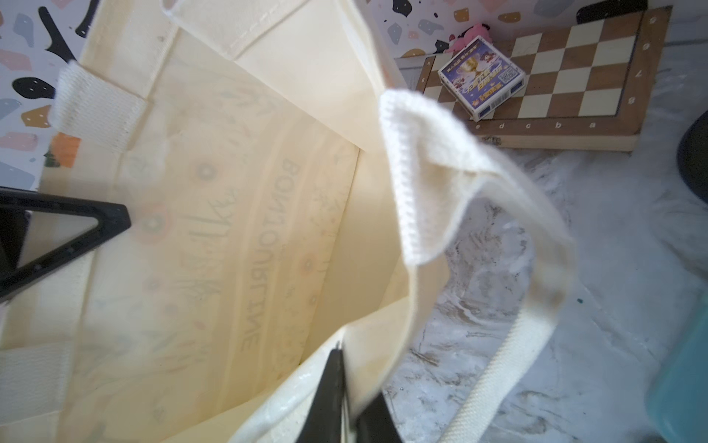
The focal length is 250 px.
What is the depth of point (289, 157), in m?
0.24
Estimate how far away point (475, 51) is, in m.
0.31
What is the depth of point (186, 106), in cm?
16.9
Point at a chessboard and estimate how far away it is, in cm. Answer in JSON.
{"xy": [588, 65], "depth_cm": 24.8}
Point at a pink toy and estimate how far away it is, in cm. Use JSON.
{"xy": [480, 30], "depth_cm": 34.3}
